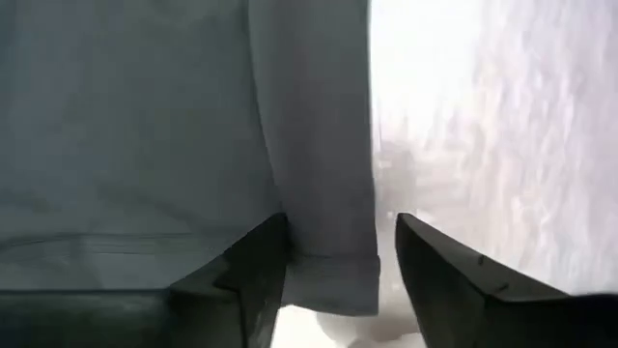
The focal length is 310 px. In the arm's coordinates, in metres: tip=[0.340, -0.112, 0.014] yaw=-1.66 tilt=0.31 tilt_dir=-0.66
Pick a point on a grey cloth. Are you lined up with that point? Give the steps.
Grey cloth: at (185, 102)
Going straight down, the gripper lands at: (336, 223)
Gap right in the picture ≈ -0.052 m
Gap up in the picture ≈ 0.044 m
Picture right, in the arm's axes = (cos(yaw), sin(yaw)) = (cos(-1.66), sin(-1.66)) = (-0.089, -0.996)
Picture up, in the arm's axes = (-sin(yaw), cos(yaw)) = (0.996, -0.089)
Move = gap right × picture right + gap up × picture up = -0.052 × (-0.089, -0.996) + 0.044 × (0.996, -0.089) = (0.048, 0.048) m
Goal = tip + move = (0.340, -0.112) + (0.048, 0.048) = (0.388, -0.064) m
Distance to move = √(0.048² + 0.048²) = 0.068 m
Lined up (within 0.02 m)? 0.068 ≥ 0.02, so no
